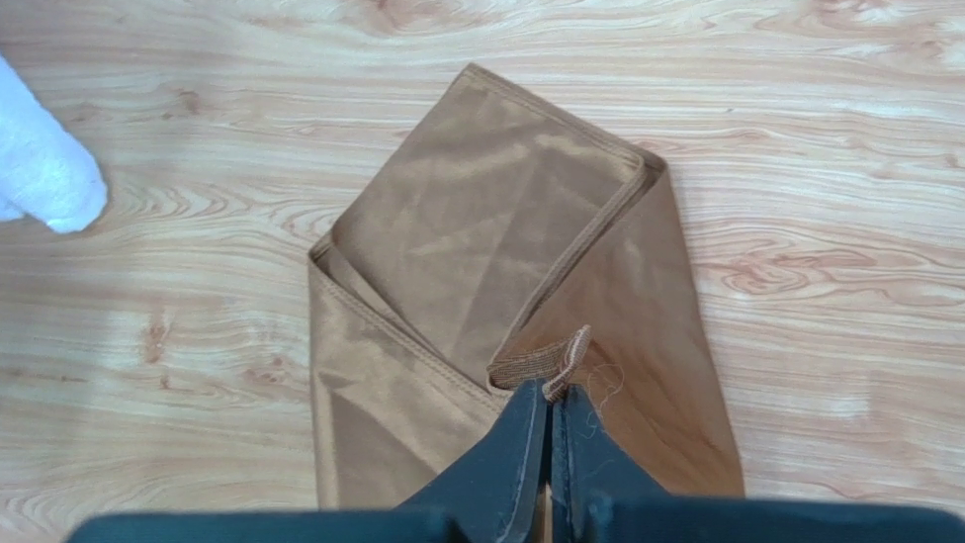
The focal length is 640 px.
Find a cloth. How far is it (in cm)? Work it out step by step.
Location: (500, 258)
Edge pixels: (310, 290), (691, 277)
Apparent size = √((691 − 310)² + (290 − 277)²) = 381 px
Physical size ≈ 23.5 cm
Depth = focal length × physical size / apparent size = 640 × 23.5 / 381 = 39.5 cm
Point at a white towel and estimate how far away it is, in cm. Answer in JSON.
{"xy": [4, 157], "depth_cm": 36.9}
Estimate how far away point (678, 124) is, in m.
0.396
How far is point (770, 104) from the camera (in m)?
0.389
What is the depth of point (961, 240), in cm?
34.8
